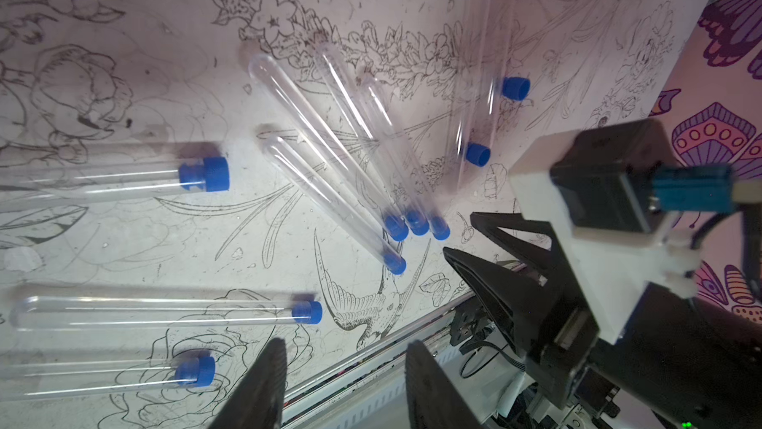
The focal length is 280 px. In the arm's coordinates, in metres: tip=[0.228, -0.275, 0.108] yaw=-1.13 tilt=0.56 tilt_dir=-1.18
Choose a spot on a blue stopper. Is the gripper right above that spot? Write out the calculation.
Blue stopper: at (417, 224)
Going straight down, the gripper lands at: (261, 215)
Gap right in the image: about 0.120 m
Gap up in the image: about -0.042 m
Image right, in the arm's axes = (cos(yaw), sin(yaw)) = (cos(-1.13), sin(-1.13)) = (0.427, -0.904)
Image up, in the arm's axes = (-sin(yaw), cos(yaw)) = (0.904, 0.427)
Move = gap right * image right + gap up * image up = 0.120 * (0.427, -0.904) + (-0.042) * (0.904, 0.427) = (0.013, -0.126) m
Target = tip + move = (0.228, -0.275) + (0.013, -0.126) = (0.241, -0.401) m
Distance to move = sqrt(0.013^2 + (-0.126)^2) = 0.127 m
Lined up (within 0.02 m)? 0.127 >= 0.02, so no
